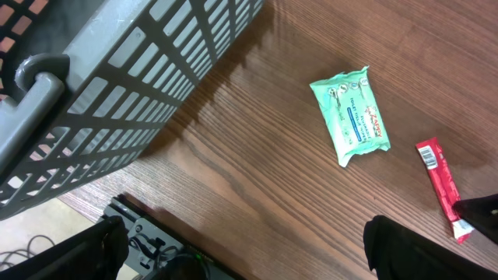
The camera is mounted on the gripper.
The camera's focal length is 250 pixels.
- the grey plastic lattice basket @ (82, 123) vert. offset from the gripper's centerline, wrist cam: 13 mm up
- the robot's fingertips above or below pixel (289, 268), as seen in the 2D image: above
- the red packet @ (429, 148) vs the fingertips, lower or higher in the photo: higher
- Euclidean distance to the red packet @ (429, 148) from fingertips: 373 mm
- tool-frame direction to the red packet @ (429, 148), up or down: down
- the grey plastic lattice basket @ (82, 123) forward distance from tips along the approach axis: 75 mm
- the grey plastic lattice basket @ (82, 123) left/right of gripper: left
